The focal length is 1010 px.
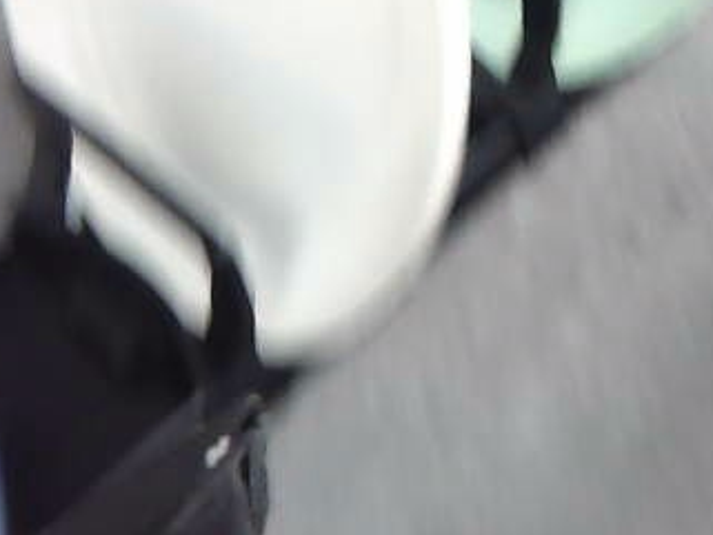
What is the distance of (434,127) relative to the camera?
26.8cm

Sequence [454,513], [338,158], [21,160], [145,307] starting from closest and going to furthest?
[338,158] → [454,513] → [145,307] → [21,160]

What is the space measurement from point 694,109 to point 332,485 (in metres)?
0.21

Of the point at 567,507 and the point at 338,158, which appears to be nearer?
the point at 338,158

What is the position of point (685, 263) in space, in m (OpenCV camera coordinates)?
(0.123, -0.001, 0.367)

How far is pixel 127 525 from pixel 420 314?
0.854 feet

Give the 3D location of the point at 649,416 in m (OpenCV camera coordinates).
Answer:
(0.099, 0.051, 0.339)

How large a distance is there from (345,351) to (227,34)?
11.2 cm

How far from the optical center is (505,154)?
14.22 inches

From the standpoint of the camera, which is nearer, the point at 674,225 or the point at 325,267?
the point at 325,267

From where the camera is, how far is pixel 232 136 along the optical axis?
33.0cm

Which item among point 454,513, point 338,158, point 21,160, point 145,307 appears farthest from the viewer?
point 21,160

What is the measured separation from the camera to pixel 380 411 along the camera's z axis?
1.117 ft

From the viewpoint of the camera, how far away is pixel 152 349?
346mm

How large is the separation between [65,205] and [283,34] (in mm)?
107

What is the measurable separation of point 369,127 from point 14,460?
0.15 meters

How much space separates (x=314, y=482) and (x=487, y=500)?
5.5 centimetres

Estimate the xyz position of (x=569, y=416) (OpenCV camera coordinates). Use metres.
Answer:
(0.071, 0.051, 0.339)

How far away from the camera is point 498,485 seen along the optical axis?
32.9cm

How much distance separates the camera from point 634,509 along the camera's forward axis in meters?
0.32

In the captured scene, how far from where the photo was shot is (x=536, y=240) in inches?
14.59

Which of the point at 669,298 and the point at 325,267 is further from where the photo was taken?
the point at 669,298

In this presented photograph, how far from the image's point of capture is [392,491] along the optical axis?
32.8 centimetres
